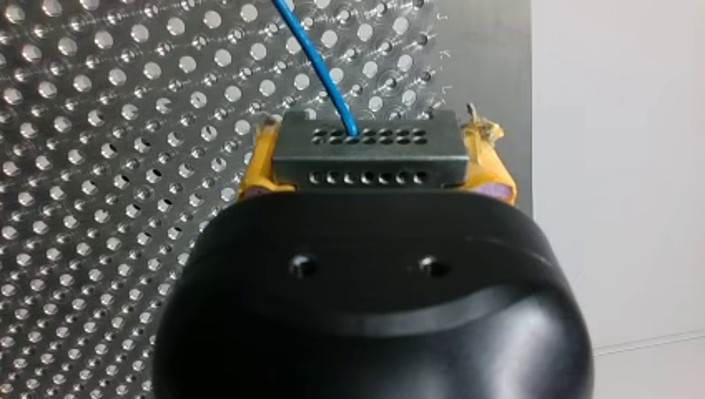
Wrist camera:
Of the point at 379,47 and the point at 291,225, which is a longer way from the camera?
Looks like the point at 379,47.
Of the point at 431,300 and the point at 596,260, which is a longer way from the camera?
Looks like the point at 596,260.
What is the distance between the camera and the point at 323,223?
Roughly 0.088 m from the viewpoint.
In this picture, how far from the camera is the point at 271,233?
It's 0.086 m away.
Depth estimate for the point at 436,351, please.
Close to 0.070 m.
